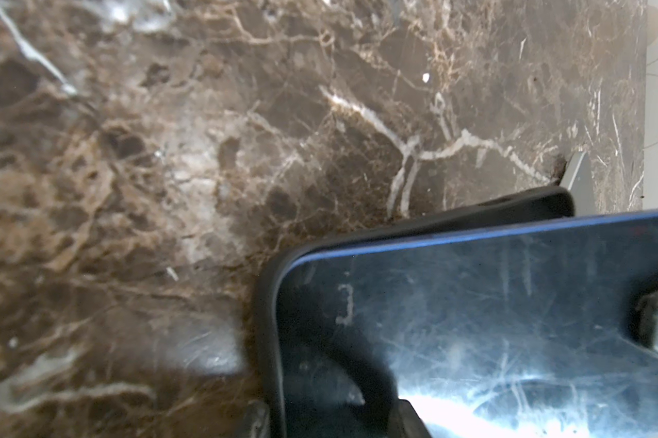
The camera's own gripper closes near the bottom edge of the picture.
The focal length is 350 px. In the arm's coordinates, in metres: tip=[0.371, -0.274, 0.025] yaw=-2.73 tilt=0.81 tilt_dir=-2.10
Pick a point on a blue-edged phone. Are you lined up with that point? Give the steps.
Blue-edged phone: at (507, 332)
Where the gripper would land if it went straight down: (325, 423)
Offset right in the picture ≈ 0.045 m
Offset up in the picture ≈ 0.021 m
Picture right, in the arm's axes = (cos(yaw), sin(yaw)) = (cos(-2.73), sin(-2.73)) = (-0.916, -0.400)
Picture up, in the arm's axes = (-sin(yaw), cos(yaw)) = (0.400, -0.916)
Move = offset right × picture right + offset up × picture up = 0.045 × (-0.916, -0.400) + 0.021 × (0.400, -0.916) = (-0.033, -0.037) m
Goal = tip + move = (0.371, -0.274) + (-0.033, -0.037) = (0.338, -0.311) m
Length of the move = √((-0.033)² + (-0.037)²) = 0.050 m
Lined up (within 0.02 m)? 0.050 ≥ 0.02, so no
